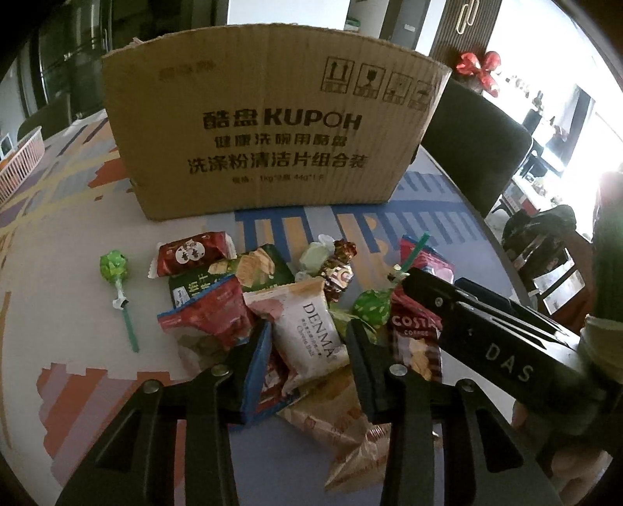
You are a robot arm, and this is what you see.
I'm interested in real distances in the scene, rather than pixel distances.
Input: Find the distance between the point at x=335, y=352 and the point at x=322, y=201.
Output: 5.3 inches
Input: Find the distance between the point at x=356, y=181 and the point at x=384, y=380.
Output: 6.4 inches
Input: Find the distance between the point at x=309, y=97 and the point at x=398, y=234.
Output: 5.6 inches
Input: Camera distance of the point at x=398, y=234?
Output: 8.3 inches
Input: Where along the depth axis is the point at x=351, y=288, counting from the camera?
Output: 6.8 inches
Input: Which one is closer up, the point at x=322, y=201 or the point at x=384, y=380?
Output: the point at x=384, y=380
Input: Need depth of the point at x=335, y=352 from the camera.
Output: 4.6 inches
Input: In this picture, how far from the camera is the point at x=356, y=181?
Output: 7.5 inches
